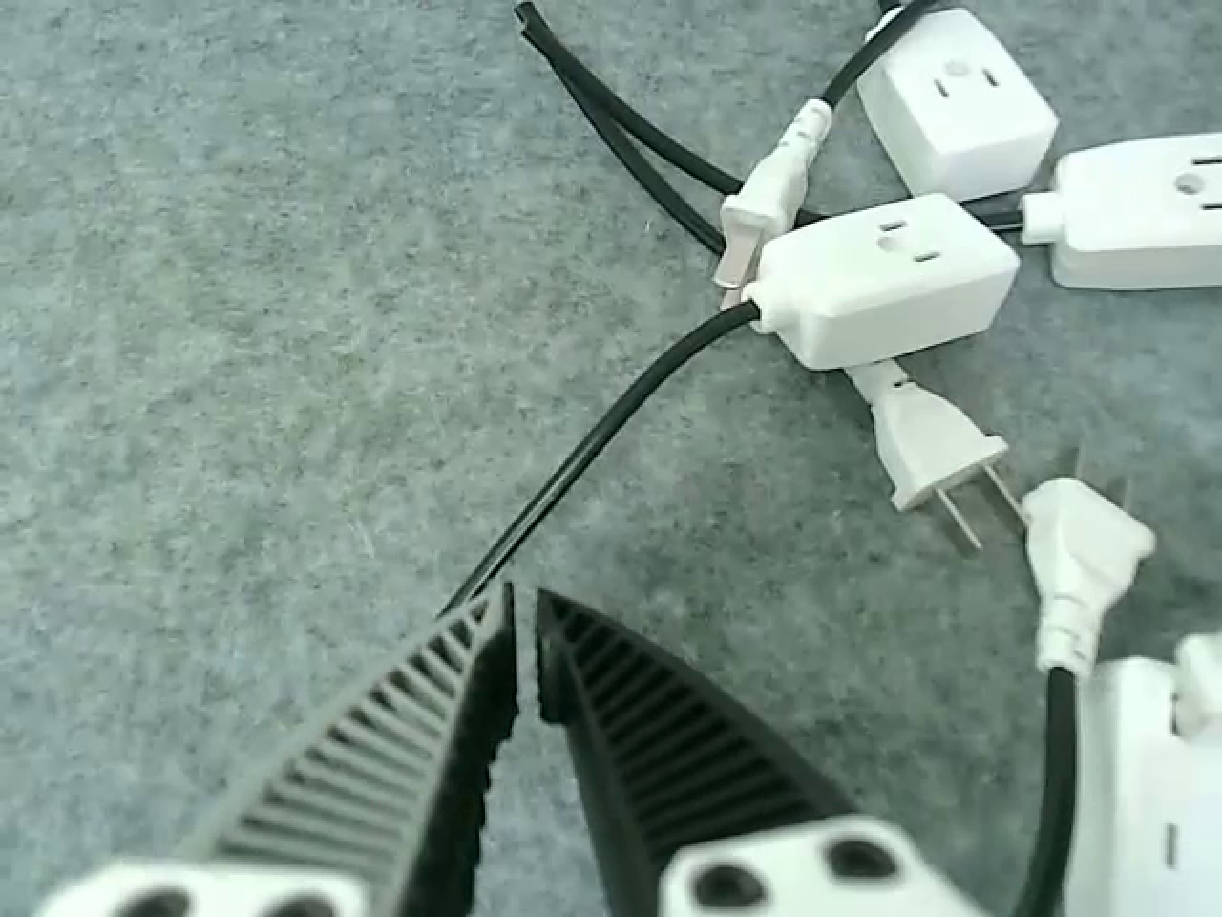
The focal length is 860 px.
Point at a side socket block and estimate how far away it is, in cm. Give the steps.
Pixel: (1146, 207)
Edge pixels: (1121, 142), (1121, 289)
Span in the image = 289 - 142 = 147 px
True span ≈ 3.3 cm
Distance = focal length × true span / span in the image = 860 × 3.3 / 147 = 19.3 cm
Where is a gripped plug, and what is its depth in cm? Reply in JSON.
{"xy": [1079, 545], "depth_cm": 16.7}
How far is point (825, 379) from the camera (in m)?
0.200
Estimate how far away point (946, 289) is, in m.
0.180
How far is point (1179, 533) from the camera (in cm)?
18.3
